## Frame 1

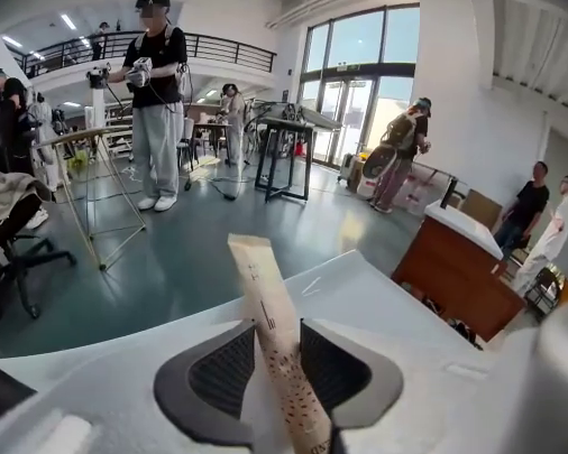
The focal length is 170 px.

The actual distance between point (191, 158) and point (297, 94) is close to 13.4 ft.
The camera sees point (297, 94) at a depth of 14.6 ft.
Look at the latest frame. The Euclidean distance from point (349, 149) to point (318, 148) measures 3.3 ft.
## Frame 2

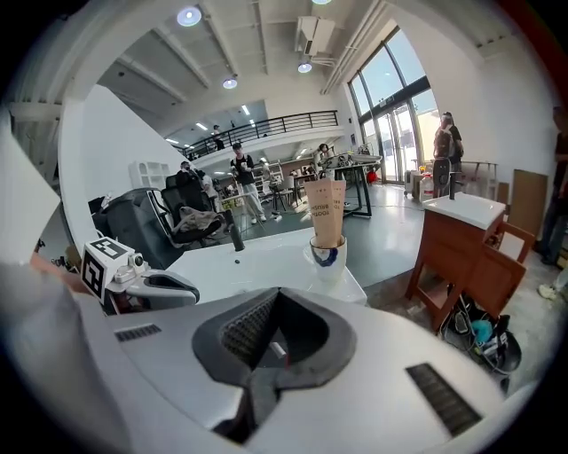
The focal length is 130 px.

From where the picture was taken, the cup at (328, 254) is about 0.8 ft away.
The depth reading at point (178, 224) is 4.4 ft.
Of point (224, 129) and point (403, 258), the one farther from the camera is point (224, 129).
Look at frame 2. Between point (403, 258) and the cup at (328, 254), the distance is 3.6 ft.
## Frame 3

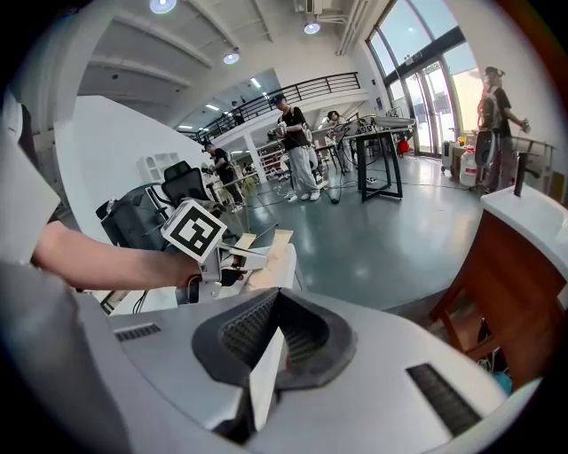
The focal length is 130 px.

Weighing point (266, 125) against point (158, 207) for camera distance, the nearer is point (158, 207).
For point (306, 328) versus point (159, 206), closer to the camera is point (306, 328).
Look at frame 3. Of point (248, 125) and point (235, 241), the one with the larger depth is point (248, 125).
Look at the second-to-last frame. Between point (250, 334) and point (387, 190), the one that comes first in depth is point (250, 334).
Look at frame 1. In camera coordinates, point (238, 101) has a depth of 8.3 ft.
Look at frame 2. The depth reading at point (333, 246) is 0.9 ft.
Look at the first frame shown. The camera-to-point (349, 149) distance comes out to 12.3 ft.
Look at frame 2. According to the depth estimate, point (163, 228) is 4.0 ft from the camera.
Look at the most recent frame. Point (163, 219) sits 4.0 ft from the camera.
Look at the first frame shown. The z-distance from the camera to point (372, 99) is 9.8 ft.
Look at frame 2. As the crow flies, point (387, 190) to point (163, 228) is 15.3 ft.
